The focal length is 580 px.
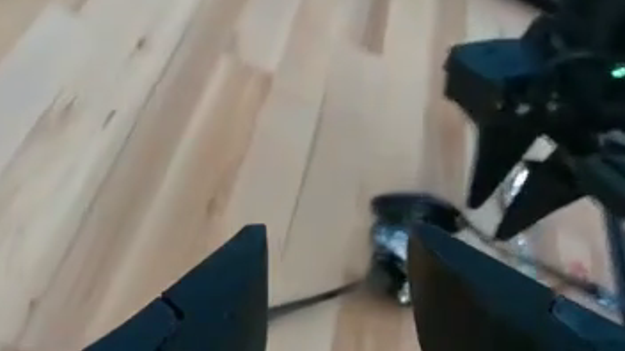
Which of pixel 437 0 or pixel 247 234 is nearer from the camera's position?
pixel 247 234

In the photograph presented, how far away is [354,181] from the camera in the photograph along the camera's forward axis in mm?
431

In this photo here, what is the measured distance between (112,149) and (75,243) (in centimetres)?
7.0

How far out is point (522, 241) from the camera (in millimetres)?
464

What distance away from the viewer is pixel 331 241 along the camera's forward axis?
39.3 cm

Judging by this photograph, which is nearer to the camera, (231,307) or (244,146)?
(231,307)

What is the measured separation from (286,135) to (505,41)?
165mm

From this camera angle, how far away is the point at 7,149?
1.101 ft

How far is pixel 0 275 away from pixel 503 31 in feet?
1.811

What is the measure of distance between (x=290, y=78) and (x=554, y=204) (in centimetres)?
21.7

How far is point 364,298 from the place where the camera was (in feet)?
1.242

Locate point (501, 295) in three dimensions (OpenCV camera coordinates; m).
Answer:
(0.025, 0.016, 0.077)

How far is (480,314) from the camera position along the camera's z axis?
76 mm

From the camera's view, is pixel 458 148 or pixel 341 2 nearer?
pixel 458 148

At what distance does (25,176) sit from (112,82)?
95mm

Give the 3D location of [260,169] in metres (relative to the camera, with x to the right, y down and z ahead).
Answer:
(-0.037, -0.005, 0.403)

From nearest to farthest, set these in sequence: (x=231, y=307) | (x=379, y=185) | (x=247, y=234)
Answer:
(x=231, y=307) → (x=247, y=234) → (x=379, y=185)

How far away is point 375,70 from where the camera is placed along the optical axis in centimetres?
51.5

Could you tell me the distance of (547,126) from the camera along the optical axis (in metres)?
0.354

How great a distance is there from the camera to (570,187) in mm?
356

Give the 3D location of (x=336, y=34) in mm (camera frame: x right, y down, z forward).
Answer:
(21, -129, 520)

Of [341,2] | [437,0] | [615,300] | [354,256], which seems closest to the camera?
[354,256]

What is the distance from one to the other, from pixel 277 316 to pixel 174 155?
0.126 m
